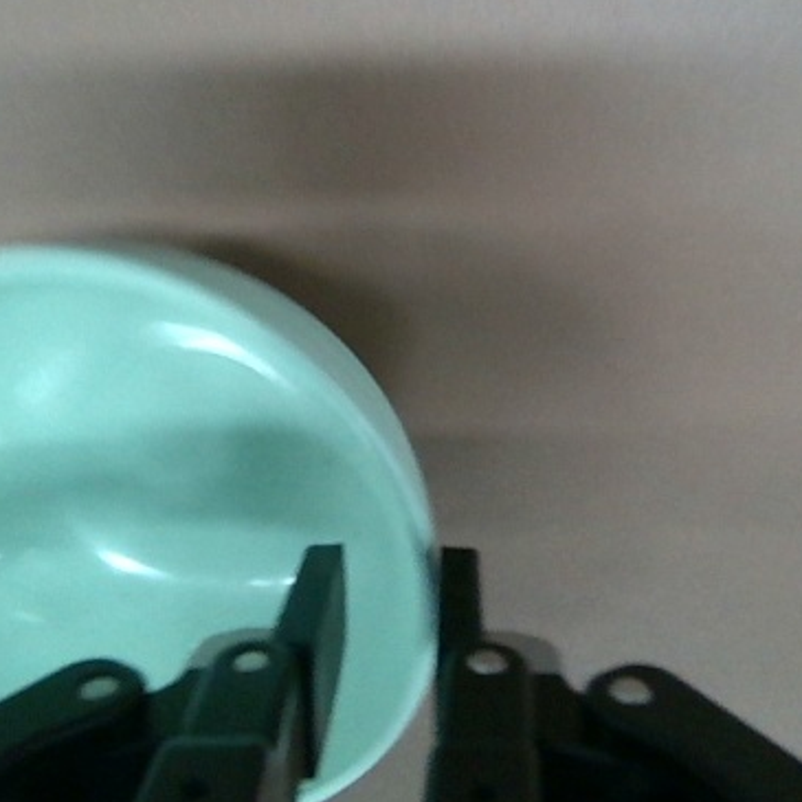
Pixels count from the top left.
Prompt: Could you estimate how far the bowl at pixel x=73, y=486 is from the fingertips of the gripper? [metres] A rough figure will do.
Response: About 0.09 metres.

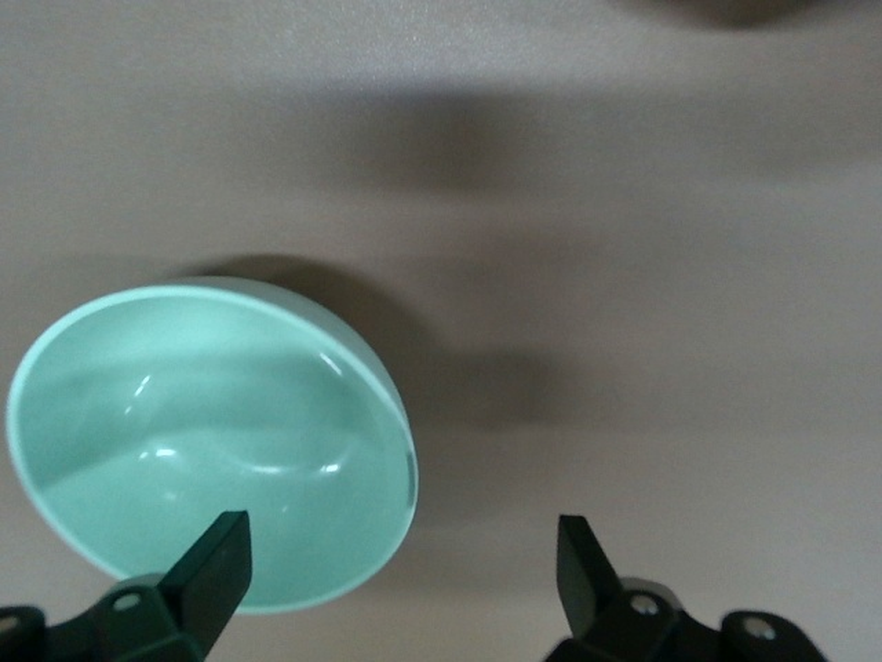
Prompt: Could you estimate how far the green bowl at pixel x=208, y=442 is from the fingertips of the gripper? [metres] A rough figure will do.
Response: About 0.11 metres.

